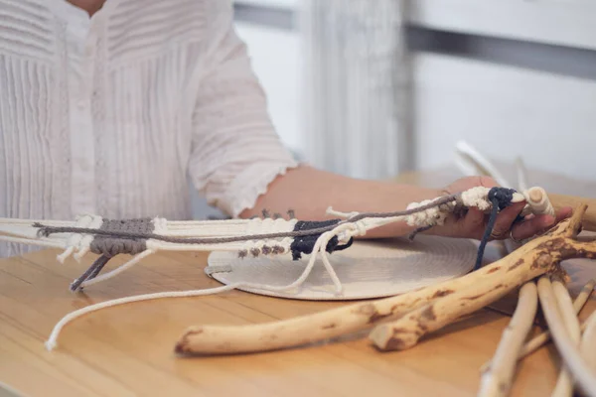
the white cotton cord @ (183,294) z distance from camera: 127.2 centimetres
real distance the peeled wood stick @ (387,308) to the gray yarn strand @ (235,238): 18.6 centimetres
